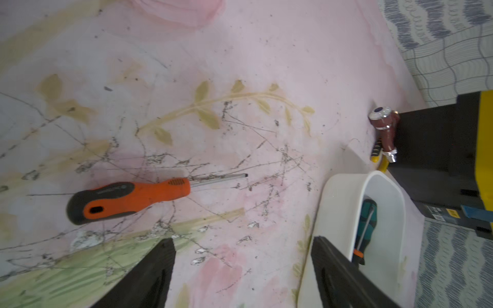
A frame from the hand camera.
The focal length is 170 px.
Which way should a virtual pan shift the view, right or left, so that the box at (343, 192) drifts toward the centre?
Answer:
right
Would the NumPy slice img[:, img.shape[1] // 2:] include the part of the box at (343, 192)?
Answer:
yes
